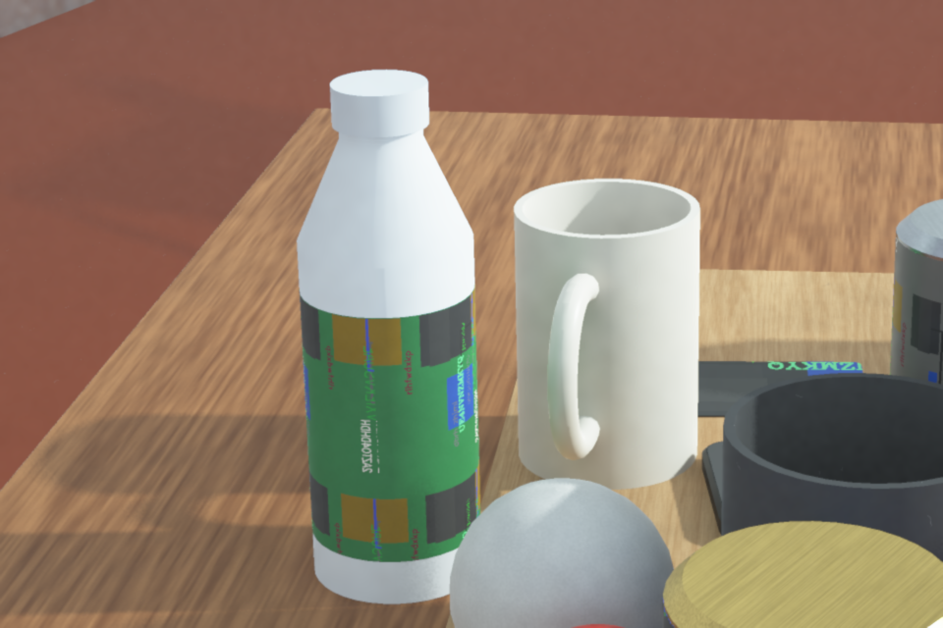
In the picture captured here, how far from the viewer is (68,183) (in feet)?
11.019

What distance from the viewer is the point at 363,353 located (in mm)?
721

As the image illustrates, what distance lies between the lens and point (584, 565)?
65.5 centimetres

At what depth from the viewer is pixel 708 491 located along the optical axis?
2.685 feet

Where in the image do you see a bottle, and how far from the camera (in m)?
(388, 351), 0.720 m

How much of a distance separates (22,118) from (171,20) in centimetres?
63.8

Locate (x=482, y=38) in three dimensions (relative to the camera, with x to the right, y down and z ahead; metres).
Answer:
(0.020, -0.479, 4.069)

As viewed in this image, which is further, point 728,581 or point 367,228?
point 367,228

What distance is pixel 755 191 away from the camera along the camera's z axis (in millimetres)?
1136

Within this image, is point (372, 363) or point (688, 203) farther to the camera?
point (688, 203)

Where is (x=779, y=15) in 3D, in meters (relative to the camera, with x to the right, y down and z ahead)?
(0.549, -0.534, 4.174)

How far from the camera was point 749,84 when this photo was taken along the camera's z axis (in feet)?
12.313

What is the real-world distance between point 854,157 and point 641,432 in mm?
405

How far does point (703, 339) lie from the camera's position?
37.73 inches

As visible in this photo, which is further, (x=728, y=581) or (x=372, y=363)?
(x=372, y=363)

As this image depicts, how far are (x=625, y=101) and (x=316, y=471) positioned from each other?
9.742 feet

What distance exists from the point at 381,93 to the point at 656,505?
19.4cm

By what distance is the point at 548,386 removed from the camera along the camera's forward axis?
2.556 feet
